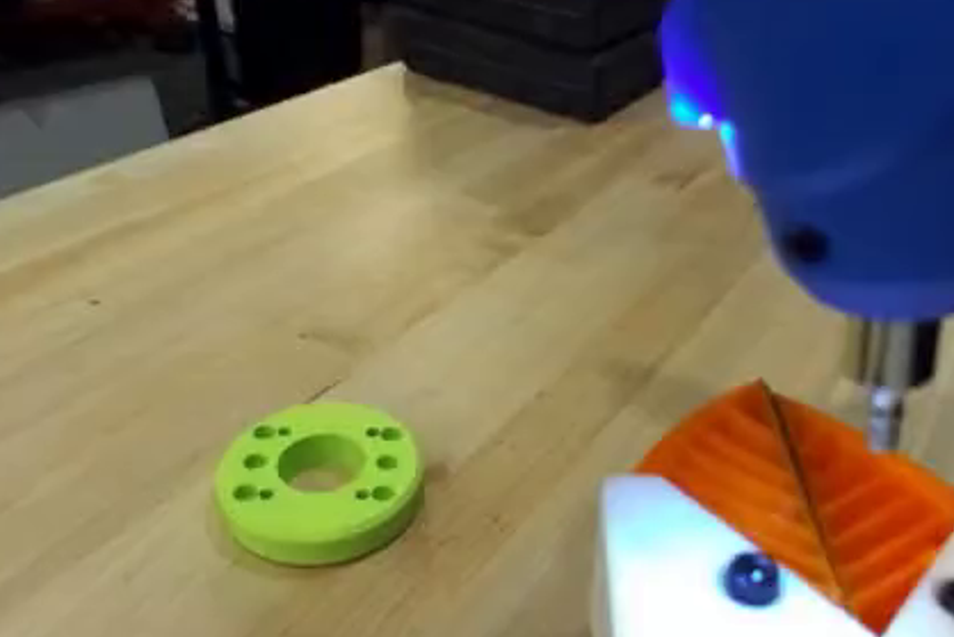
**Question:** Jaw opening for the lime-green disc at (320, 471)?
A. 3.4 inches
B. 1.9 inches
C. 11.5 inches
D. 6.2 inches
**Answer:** A.

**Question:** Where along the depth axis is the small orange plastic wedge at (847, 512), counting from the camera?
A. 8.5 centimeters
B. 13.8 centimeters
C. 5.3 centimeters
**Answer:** B.

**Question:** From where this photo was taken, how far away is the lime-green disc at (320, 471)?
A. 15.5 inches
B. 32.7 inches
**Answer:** A.

